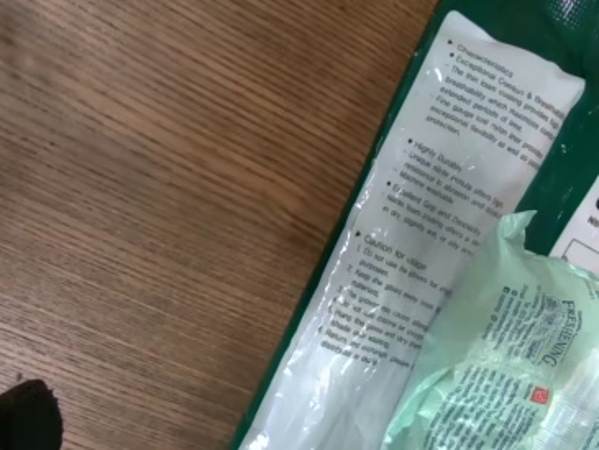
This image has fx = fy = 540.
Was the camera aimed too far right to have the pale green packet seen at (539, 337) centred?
no

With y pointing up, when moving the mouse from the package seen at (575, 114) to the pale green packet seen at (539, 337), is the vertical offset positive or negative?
negative

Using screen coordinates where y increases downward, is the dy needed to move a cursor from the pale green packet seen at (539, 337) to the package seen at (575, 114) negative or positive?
negative

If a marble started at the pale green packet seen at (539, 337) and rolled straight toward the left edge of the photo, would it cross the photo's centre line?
yes

